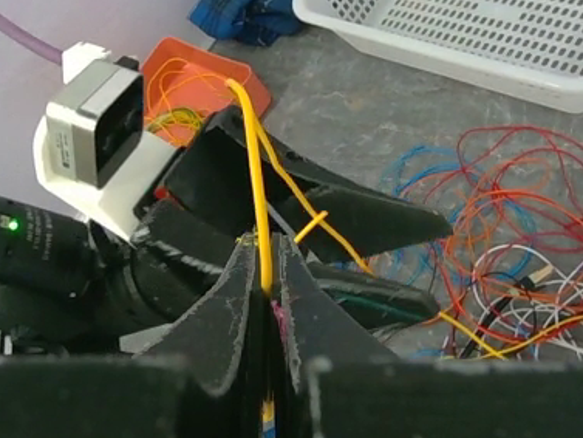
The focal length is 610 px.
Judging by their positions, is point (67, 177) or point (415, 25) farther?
point (415, 25)

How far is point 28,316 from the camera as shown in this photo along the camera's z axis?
293 millimetres

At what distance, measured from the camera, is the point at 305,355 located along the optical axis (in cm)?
7.8

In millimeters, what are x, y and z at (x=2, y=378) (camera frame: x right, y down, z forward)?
(-16, 9, 33)

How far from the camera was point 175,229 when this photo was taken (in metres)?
0.244

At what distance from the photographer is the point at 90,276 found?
1.011 ft

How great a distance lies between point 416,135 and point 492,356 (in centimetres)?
23.9

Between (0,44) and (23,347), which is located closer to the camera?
(23,347)

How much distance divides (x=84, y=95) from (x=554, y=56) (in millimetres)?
512

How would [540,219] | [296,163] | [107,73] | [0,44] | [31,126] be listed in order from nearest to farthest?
[107,73] < [296,163] < [540,219] < [0,44] < [31,126]

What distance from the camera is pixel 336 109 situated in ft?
2.285

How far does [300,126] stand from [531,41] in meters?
0.266

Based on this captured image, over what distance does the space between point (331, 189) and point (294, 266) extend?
6.95 inches

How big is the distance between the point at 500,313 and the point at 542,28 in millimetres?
305

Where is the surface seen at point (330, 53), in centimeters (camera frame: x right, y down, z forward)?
(4.8, -20.5, 73.6)

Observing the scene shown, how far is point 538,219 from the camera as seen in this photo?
0.546 meters

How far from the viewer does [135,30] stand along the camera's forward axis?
82.2cm

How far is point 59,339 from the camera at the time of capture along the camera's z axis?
1.022 ft

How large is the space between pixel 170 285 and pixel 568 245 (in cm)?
39.3

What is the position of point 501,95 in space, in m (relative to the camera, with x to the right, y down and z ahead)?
(0.214, -0.126, 0.611)

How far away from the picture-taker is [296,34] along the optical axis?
0.775 m

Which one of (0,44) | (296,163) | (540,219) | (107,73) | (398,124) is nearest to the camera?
(107,73)
